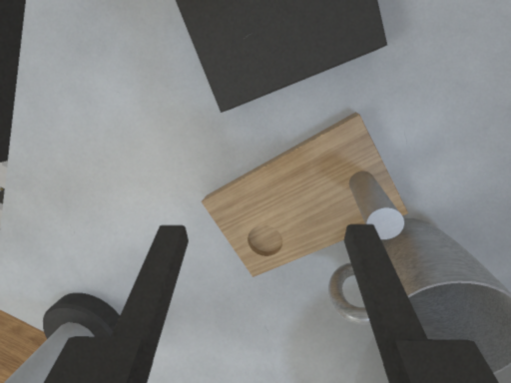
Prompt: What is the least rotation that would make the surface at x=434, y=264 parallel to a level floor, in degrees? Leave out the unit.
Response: 89

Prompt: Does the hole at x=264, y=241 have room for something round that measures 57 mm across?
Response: No

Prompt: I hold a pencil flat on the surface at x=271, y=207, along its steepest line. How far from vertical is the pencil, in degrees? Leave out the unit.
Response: 90

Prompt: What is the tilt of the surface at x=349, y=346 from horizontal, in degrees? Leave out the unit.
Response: 0

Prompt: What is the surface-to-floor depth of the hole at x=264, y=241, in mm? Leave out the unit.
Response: 7

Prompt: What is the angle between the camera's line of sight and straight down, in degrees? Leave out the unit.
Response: 23

